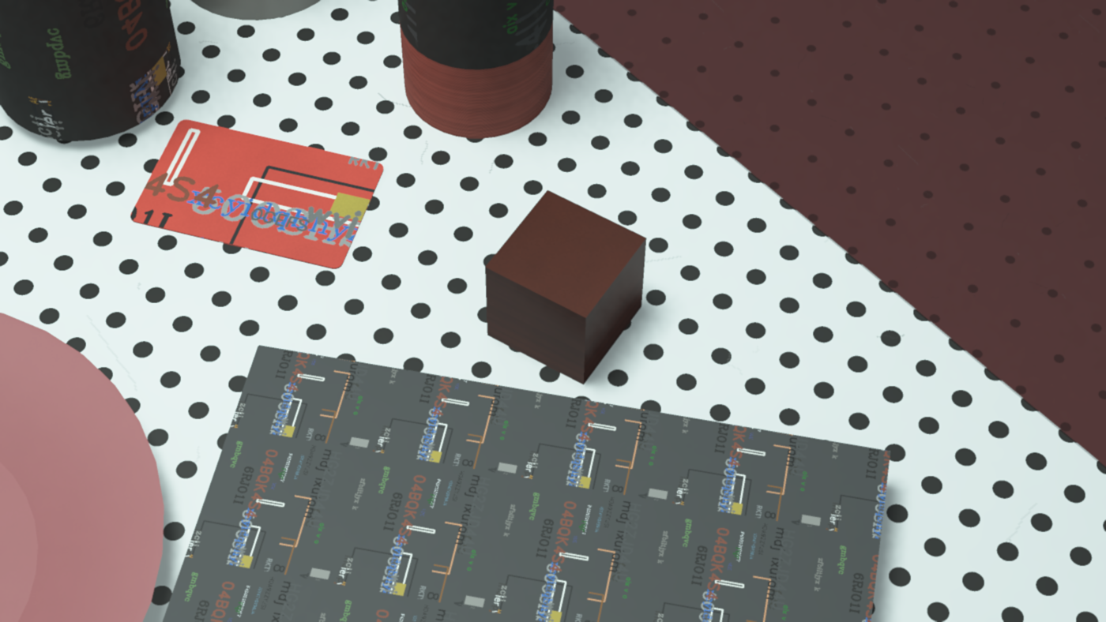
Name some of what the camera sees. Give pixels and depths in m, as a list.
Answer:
- cube [565, 286]: 0.704 m

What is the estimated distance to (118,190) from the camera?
781 millimetres

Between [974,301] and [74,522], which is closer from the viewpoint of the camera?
[74,522]

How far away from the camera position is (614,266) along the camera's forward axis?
2.327ft

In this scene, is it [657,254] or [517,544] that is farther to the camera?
[657,254]

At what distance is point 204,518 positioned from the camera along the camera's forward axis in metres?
0.67

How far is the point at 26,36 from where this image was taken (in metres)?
0.74

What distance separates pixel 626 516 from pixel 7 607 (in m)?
0.21

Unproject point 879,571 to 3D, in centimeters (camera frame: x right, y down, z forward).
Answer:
(11.1, 8.9, 68.5)

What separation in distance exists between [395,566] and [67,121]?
0.785 ft

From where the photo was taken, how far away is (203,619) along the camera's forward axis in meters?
0.65

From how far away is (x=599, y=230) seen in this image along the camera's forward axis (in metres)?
0.72

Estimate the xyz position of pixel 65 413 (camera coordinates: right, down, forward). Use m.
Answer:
(-0.170, 0.036, 0.705)

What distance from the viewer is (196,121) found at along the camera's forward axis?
2.629ft

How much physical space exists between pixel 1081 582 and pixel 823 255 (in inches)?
6.27

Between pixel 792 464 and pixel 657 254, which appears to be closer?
pixel 792 464

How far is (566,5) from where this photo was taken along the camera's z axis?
210.8 cm

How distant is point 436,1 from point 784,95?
1.33m
